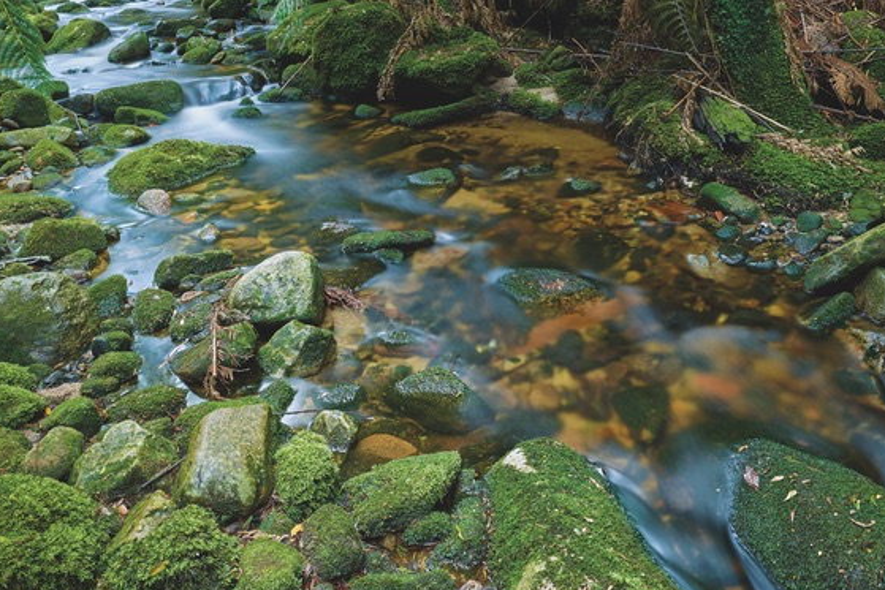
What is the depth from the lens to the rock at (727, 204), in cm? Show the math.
Edges: (704, 184), (760, 221)
True span across the view ~ 39.1 cm
Span in the image = sqrt((760 - 704)**2 + (221 - 184)**2) = 67 px
Focal length ~ 670 px
Depth = focal length * true span / span in the image = 670 * 39.1 / 67 = 391.0 cm
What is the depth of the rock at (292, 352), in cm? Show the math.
Edges: (259, 348), (335, 348)
True span across the view ~ 34.4 cm
Span in the image = 335 - 259 = 76 px
Depth = focal length * true span / span in the image = 670 * 34.4 / 76 = 303.3 cm
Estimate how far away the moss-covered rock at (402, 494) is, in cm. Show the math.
Edges: (350, 507), (461, 465)
True span across the view ~ 39.8 cm
Span in the image = sqrt((461 - 350)**2 + (507 - 465)**2) = 119 px
Depth = focal length * true span / span in the image = 670 * 39.8 / 119 = 224.1 cm
